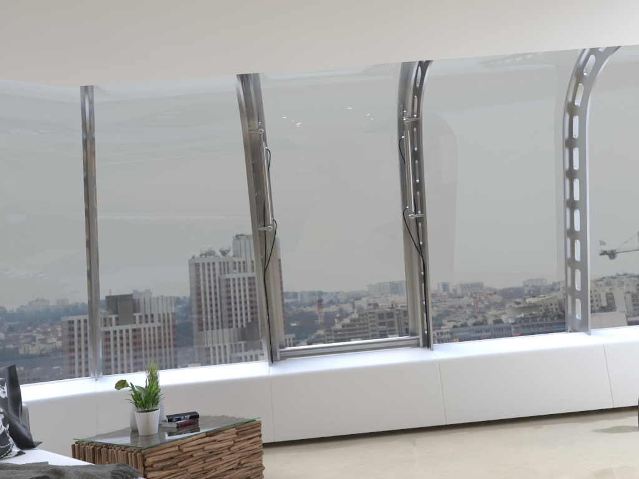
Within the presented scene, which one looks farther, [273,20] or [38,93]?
[38,93]

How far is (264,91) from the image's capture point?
493 cm

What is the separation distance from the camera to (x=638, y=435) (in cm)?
417

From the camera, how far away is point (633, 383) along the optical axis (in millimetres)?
5053

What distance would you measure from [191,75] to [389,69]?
1794mm

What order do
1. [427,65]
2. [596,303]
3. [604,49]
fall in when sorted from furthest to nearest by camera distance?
[596,303]
[604,49]
[427,65]

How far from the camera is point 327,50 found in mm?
3822

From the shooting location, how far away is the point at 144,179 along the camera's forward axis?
17.1ft

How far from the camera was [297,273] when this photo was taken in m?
5.41

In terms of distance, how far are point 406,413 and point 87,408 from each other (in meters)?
2.82

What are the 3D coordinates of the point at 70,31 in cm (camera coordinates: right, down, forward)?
(-148, -124, 330)

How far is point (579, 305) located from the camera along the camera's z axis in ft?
18.3

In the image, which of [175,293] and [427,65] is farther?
[175,293]

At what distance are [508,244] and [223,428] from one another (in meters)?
3.29

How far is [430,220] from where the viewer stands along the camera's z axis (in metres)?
5.40

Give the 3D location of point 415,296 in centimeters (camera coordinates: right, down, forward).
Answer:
(93, 55, 533)

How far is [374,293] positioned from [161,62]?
2.93 meters

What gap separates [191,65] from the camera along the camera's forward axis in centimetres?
385

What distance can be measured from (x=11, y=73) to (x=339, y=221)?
9.68 ft

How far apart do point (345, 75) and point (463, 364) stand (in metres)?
2.80

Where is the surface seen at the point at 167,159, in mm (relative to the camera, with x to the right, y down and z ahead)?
(-1427, -753, 5196)

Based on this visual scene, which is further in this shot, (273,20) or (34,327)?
(34,327)

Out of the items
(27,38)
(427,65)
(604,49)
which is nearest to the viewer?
(27,38)
